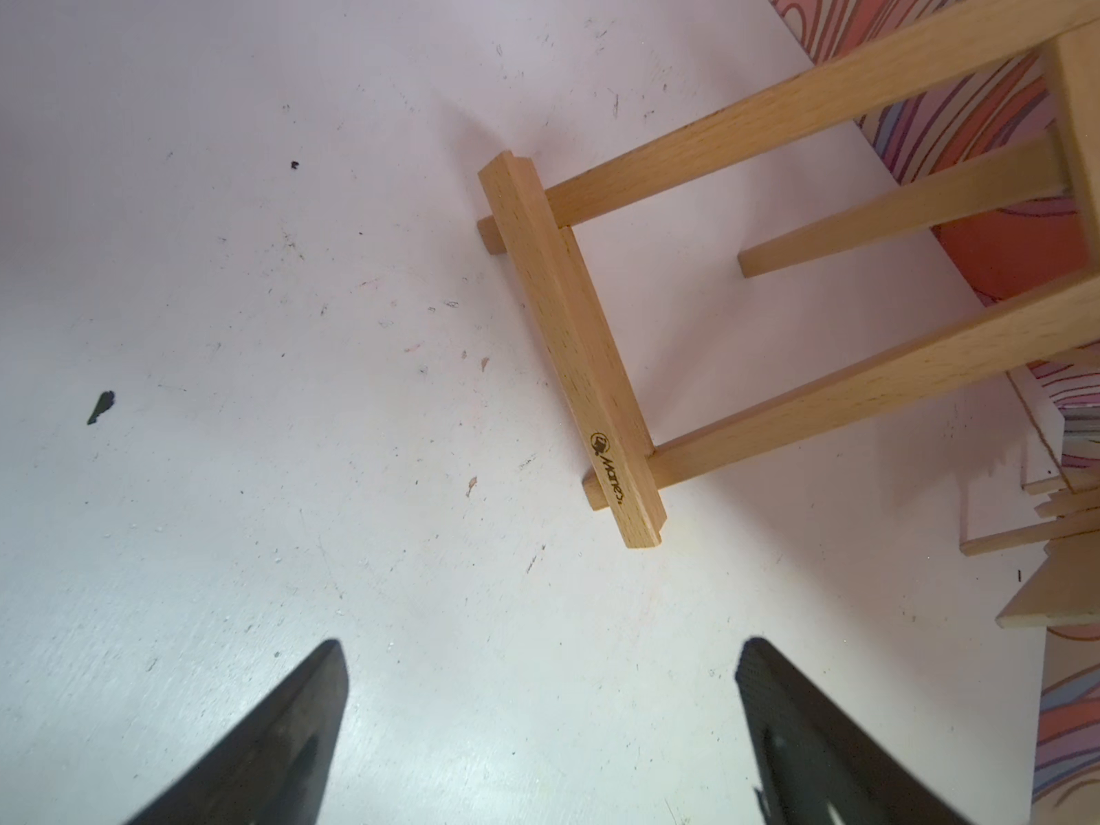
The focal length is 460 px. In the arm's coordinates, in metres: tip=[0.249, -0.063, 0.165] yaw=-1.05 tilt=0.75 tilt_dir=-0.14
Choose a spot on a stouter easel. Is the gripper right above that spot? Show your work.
Stouter easel: at (528, 227)
Where the gripper would land: (390, 547)
Error right in the picture ~ 0.046 m
Error up in the picture ~ 0.138 m
Picture right, in the arm's axes = (cos(yaw), sin(yaw)) = (cos(-1.05), sin(-1.05)) = (0.498, -0.867)
Picture up, in the arm's axes = (-sin(yaw), cos(yaw)) = (0.867, 0.498)
Move = error right * picture right + error up * picture up = 0.046 * (0.498, -0.867) + 0.138 * (0.867, 0.498) = (0.143, 0.029) m
Target = tip + move = (0.249, -0.063) + (0.143, 0.029) = (0.392, -0.034) m
Distance to move = sqrt(0.143**2 + 0.029**2) = 0.146 m
Lined up (within 0.02 m)? 0.146 >= 0.02, so no
